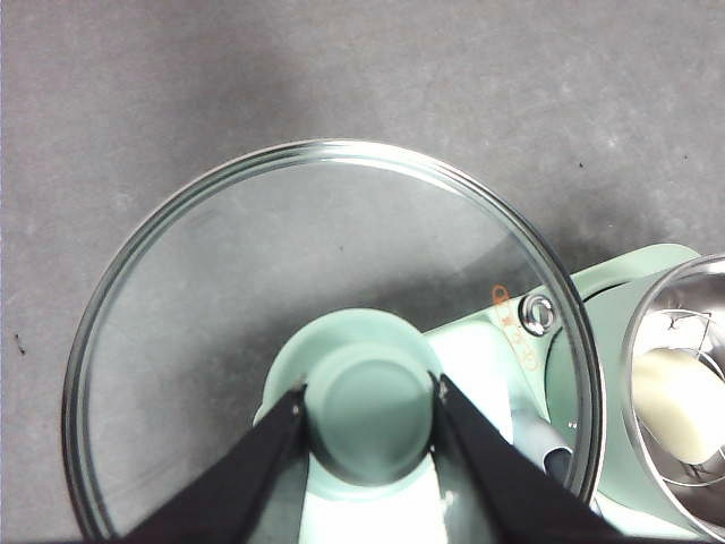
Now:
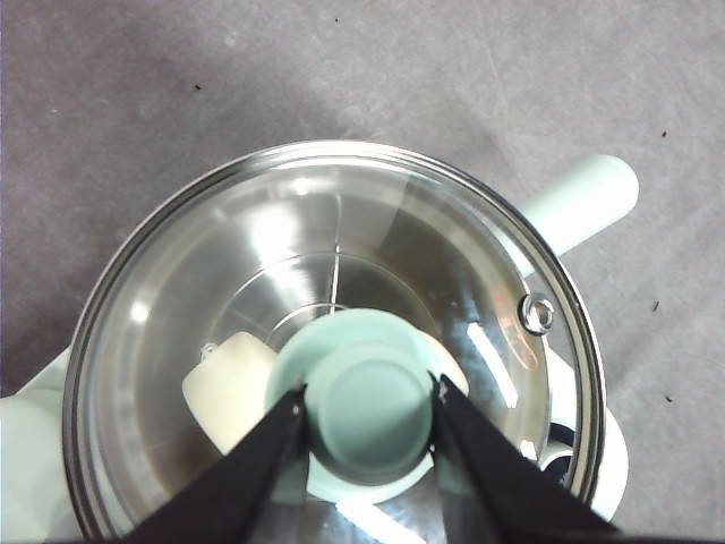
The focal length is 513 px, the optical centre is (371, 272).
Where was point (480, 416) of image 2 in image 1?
on the gripper
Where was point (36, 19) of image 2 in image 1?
[492, 79]
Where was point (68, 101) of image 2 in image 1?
[496, 141]
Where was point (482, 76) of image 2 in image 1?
out of view
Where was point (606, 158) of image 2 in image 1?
out of view
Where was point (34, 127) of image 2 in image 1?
[469, 149]
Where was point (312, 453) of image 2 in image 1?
moved
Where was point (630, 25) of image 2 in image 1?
out of view
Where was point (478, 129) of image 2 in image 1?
out of view
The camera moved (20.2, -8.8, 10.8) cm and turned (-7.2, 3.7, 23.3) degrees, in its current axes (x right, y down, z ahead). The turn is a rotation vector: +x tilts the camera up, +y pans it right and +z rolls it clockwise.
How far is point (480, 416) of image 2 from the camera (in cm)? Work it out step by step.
Same point in image 1: it moves with the camera, so can't triangulate
Estimated depth ≈ 9.9 cm
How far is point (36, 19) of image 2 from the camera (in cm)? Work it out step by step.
Same point in image 1: (492, 79)
Lens distortion: small
Without the rotation = (492, 79) rotated by (7.2, -3.7, -23.3) degrees = (361, -23)
Parallax in x = 361 - 36 = 325 px
Pixels from centre = 361 - 371 = -10 px
Depth = (focal length × move right - pixels from centre × move ahead) / parallax = (513 × 20.2 - (-10) × 10.8) / 325 = (10362.6 - (-108)) / 325 = 10470.6 / 325 = 32.2 cm
